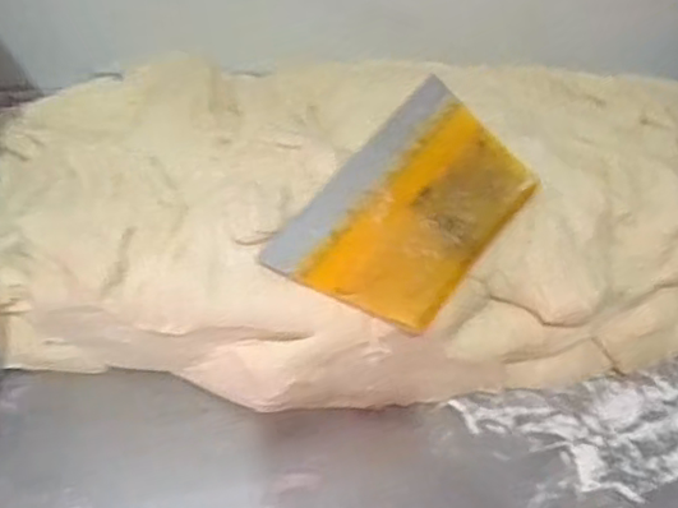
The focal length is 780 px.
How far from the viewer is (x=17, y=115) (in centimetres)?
70.6

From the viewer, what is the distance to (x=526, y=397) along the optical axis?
0.621 m

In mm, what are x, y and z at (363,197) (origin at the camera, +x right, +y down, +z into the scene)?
(18, -41, 565)

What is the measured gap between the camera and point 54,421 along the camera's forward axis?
0.602m

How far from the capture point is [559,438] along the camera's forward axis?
1.974 feet

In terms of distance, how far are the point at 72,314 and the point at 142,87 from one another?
227mm

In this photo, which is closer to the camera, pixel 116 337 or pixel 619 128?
pixel 116 337

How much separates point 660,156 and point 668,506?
27.7 centimetres

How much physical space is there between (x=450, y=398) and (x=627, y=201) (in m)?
0.208

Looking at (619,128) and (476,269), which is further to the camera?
(619,128)

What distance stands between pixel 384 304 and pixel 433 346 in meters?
0.060

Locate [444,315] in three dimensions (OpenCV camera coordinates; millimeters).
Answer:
(78, 45, 567)

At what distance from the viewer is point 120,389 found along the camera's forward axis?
2.037 feet

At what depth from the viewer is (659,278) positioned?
0.589 metres

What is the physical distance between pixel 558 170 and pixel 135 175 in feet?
1.055

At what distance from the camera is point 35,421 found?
60.1cm

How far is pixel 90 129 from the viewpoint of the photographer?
25.82 inches

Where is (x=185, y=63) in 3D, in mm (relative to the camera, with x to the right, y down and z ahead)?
(-140, -174, 712)

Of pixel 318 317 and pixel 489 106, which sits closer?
pixel 318 317

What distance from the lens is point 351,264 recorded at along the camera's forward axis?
54.7cm

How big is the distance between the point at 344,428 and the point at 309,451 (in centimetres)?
3.4
